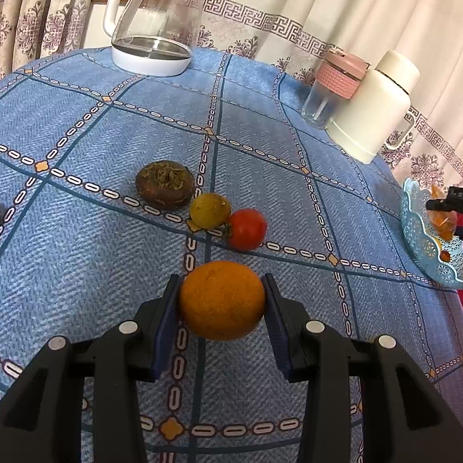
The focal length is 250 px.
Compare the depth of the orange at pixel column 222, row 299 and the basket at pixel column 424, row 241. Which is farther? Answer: The basket
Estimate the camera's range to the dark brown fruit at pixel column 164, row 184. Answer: 161 millimeters
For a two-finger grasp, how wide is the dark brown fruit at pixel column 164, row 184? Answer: 41 millimeters
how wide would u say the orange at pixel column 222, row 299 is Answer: 36 millimeters
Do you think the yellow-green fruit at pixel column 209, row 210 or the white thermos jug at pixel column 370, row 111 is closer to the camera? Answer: The yellow-green fruit
